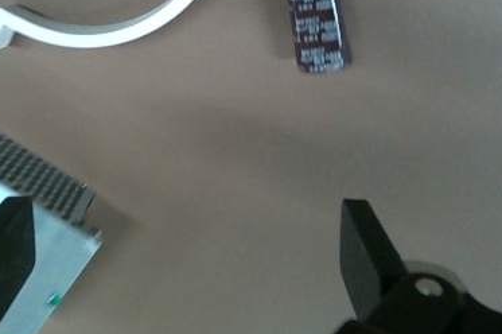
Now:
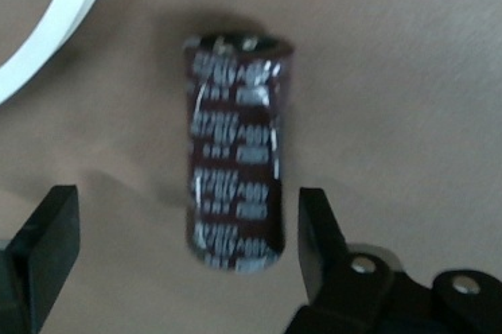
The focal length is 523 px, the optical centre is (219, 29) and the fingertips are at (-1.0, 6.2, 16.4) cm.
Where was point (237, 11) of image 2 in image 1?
out of view
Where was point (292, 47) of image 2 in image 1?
out of view
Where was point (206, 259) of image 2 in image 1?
[310, 68]
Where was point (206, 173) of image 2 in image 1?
[302, 21]
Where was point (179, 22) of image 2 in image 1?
out of view
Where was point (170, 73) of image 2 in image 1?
out of view
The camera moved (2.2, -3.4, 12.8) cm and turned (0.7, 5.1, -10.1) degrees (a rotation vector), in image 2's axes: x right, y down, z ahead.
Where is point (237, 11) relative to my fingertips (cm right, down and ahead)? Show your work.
Match in image 1: out of view, so can't triangulate
Depth by eye: about 15.3 cm
Right of the camera = (x - centre x) * depth / focal length = (237 - 219) * 15.3 / 523 = 0.5 cm
Down from the camera = (y - centre y) * depth / focal length = (11 - 29) * 15.3 / 523 = -0.5 cm
Offset = (right, down, depth) - fingertips = (0.5, -0.5, 15.3) - (-1.0, 6.2, 16.4) = (1.5, -6.7, -1.1) cm
Between the fingers? no
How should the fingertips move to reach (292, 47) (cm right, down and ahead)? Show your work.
Match in image 1: out of view, so can't triangulate
Depth by eye: about 14.5 cm
Right of the camera = (x - centre x) * depth / focal length = (292 - 219) * 14.5 / 523 = 2.0 cm
Down from the camera = (y - centre y) * depth / focal length = (47 - 29) * 14.5 / 523 = 0.5 cm
Offset = (right, down, depth) - fingertips = (2.0, 0.5, 14.5) - (-1.0, 6.2, 16.4) = (3.0, -5.7, -1.9) cm
Between the fingers? no
